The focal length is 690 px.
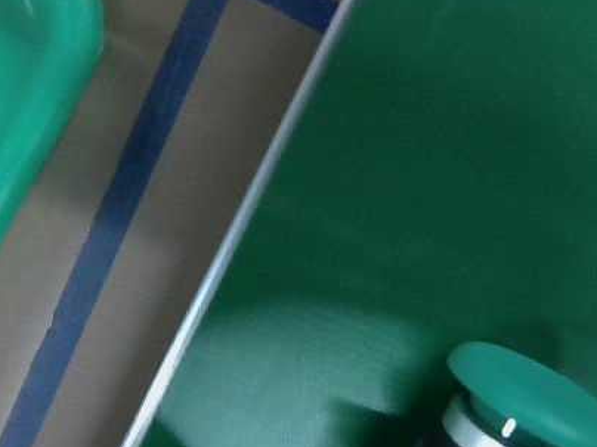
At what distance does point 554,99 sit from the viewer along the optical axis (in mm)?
141

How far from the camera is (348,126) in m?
0.140

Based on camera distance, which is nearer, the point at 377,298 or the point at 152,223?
the point at 377,298

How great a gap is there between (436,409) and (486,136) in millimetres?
60

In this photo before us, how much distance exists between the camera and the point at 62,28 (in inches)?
6.84

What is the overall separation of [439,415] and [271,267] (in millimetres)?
50

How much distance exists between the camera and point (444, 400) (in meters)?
0.149

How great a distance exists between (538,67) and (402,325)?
6.0 cm

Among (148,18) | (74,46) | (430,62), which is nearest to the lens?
(430,62)

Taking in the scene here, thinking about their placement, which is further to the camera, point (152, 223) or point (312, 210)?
point (152, 223)

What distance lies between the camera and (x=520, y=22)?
0.456 ft

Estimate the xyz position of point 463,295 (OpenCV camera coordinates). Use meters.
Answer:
(0.035, 0.016, 0.146)

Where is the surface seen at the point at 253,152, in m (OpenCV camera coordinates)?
(-0.013, -0.021, 0.207)

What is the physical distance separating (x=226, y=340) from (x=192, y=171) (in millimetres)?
75

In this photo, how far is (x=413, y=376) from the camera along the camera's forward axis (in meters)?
0.148

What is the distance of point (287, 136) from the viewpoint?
14.0 cm

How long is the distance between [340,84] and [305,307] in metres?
0.046

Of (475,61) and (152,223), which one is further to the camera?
(152,223)

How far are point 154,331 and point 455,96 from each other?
120mm

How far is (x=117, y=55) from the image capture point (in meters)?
0.201

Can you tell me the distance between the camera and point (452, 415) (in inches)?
5.50

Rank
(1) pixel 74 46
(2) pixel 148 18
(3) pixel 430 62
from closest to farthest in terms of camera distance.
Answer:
(3) pixel 430 62 < (1) pixel 74 46 < (2) pixel 148 18

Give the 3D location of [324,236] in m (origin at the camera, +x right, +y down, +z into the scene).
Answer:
(0.005, 0.003, 0.143)
